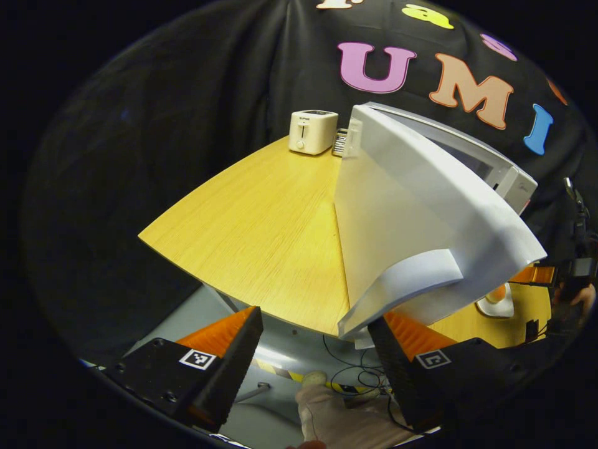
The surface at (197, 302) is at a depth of 88 cm.
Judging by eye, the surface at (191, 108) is 47 cm from the camera.
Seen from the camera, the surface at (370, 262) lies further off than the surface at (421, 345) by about 13 cm.
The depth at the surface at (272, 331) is 83 cm.
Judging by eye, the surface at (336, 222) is 39 cm from the camera.
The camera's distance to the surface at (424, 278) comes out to 8 cm.
